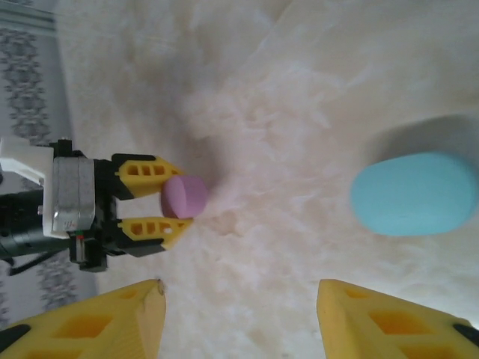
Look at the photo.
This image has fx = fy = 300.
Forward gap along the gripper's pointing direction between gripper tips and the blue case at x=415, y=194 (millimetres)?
57 millimetres.

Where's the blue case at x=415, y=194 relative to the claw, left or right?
Right.

